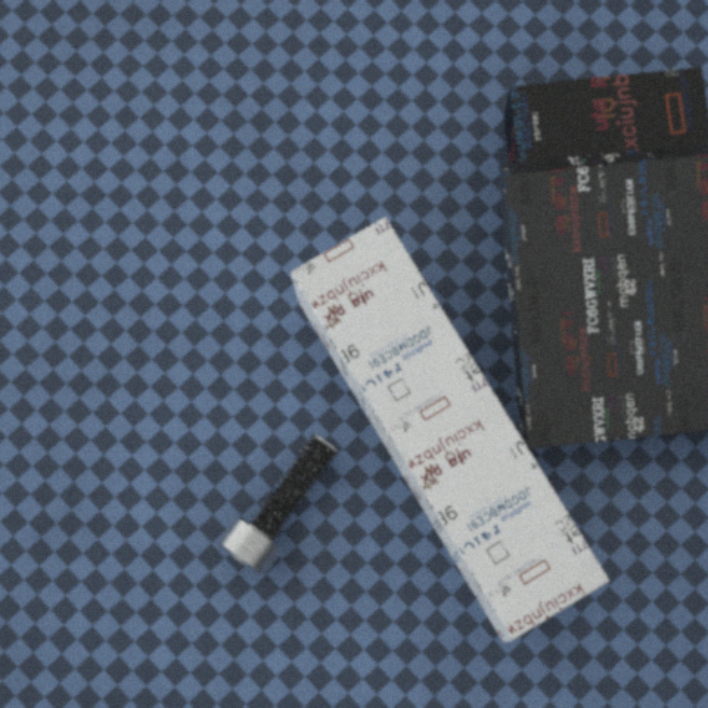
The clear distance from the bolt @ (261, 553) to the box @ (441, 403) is 0.024 m.
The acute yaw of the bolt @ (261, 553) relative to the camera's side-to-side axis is 54°.
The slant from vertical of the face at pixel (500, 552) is 90°.
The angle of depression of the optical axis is 80°.
